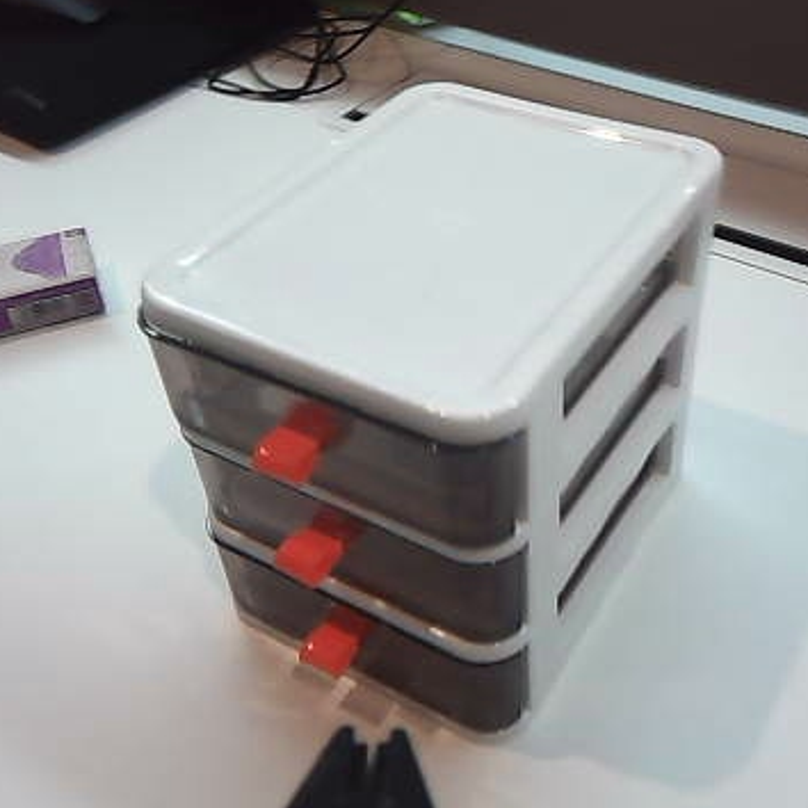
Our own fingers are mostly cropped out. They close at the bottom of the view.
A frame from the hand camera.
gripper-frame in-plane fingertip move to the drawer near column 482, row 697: right 9 millimetres, down 196 millimetres
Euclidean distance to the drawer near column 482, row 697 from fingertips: 266 millimetres
